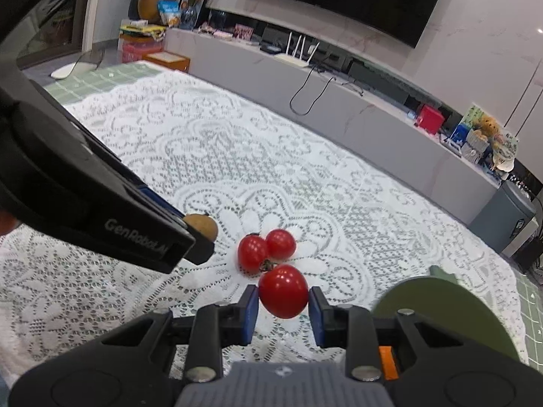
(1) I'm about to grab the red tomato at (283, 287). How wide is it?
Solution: Approx. 3 cm.
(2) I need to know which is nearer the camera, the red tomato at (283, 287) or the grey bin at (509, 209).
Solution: The red tomato.
